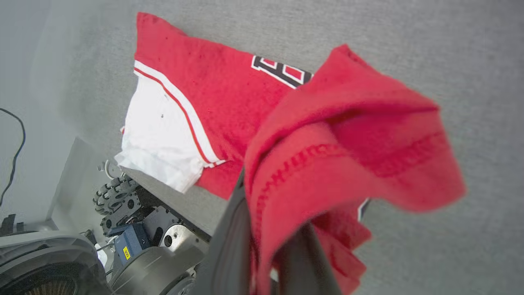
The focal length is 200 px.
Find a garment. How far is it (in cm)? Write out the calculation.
Position in the image: (196, 82)
Edges: (171, 187), (224, 45)
Apparent size = √((224 − 171)² + (187 − 45)²) = 152 px
Actual size ≈ 16.2 cm
Distance = focal length × actual size / apparent size = 200 × 16.2 / 152 = 21.3 cm
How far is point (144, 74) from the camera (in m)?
0.232
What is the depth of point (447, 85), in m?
0.143
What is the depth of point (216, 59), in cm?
20.1
